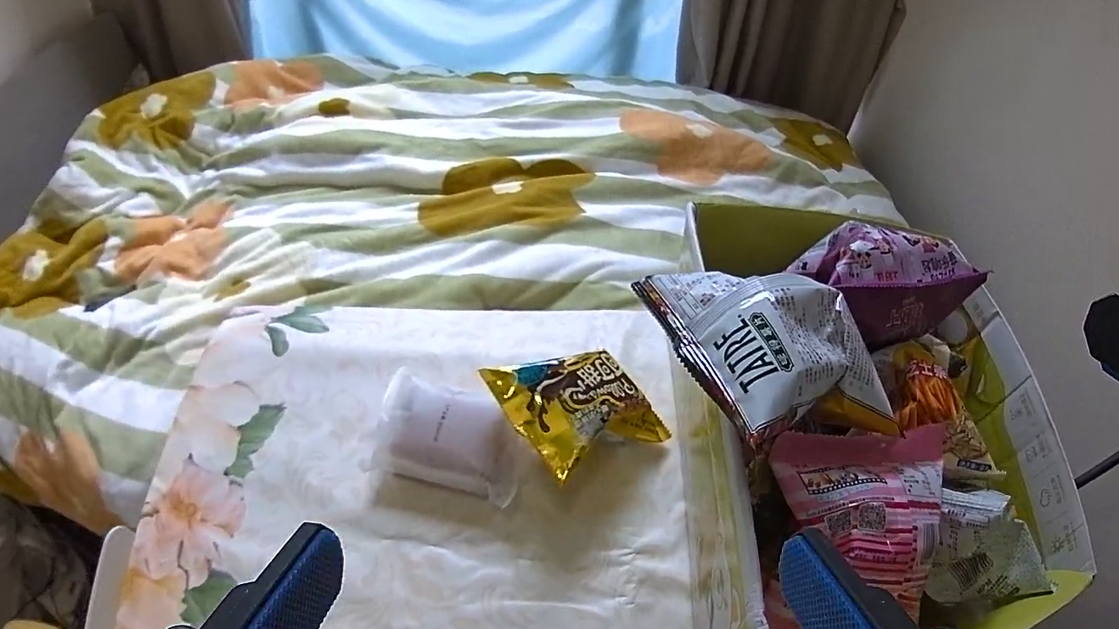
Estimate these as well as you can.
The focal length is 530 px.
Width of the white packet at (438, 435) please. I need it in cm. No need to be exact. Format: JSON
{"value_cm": 7}
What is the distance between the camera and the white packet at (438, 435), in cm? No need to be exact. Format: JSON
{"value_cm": 33}
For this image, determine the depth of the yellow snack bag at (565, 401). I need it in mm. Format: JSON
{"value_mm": 329}
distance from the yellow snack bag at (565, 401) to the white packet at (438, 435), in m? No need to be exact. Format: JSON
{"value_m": 0.08}
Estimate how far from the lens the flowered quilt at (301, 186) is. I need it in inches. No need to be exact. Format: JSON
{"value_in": 32}
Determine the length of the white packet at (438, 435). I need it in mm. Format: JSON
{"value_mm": 94}
